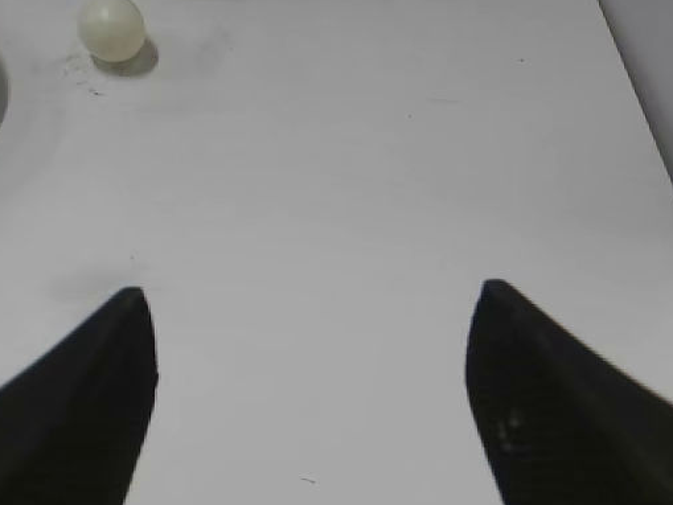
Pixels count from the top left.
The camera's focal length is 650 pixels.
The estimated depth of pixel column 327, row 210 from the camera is 43.5 cm.
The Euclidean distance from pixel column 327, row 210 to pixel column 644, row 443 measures 36.7 cm.
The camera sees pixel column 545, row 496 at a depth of 9.2 cm.
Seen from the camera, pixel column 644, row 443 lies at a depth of 7.3 cm.
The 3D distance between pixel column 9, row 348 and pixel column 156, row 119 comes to 19.2 cm.
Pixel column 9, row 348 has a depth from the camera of 37.2 cm.
